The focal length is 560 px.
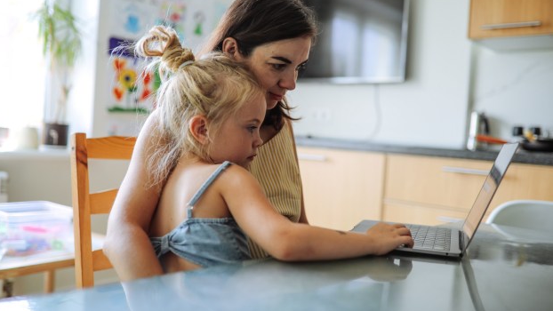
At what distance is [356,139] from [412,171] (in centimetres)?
81

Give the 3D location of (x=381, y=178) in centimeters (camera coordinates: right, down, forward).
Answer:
(58, 13, 306)

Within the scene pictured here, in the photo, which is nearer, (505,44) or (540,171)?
(540,171)

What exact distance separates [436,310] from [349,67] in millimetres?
3159

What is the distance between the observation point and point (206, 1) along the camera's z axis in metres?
3.48

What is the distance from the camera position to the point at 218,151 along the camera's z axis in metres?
1.04

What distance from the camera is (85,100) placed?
9.81 feet

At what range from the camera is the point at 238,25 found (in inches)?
49.9

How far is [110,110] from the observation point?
9.92 ft

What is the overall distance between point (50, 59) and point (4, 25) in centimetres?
27

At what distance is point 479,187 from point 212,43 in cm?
186

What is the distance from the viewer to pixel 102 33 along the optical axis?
116 inches

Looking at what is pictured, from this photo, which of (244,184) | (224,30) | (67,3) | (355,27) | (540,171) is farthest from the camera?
(355,27)

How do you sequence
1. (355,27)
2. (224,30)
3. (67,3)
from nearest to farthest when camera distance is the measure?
(224,30)
(67,3)
(355,27)

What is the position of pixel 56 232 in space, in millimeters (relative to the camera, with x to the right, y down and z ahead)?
(-844, 295, 2135)

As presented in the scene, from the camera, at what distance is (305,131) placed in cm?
405

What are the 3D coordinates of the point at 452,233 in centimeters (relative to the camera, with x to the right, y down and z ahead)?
(39, 17, 123)

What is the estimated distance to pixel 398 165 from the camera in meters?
3.00

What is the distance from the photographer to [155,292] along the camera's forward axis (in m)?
0.62

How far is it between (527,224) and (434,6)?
2.13 metres

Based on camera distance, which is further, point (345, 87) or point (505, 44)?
point (345, 87)

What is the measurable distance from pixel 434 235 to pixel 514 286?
1.29 ft

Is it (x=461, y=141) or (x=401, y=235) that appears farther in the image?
(x=461, y=141)
